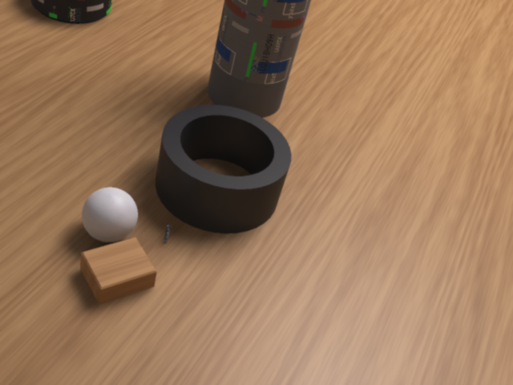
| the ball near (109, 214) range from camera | 46 cm. |
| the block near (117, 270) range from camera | 45 cm. |
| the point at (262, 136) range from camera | 55 cm. |
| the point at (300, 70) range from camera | 73 cm. |
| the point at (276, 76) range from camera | 61 cm. |
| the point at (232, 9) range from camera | 58 cm. |
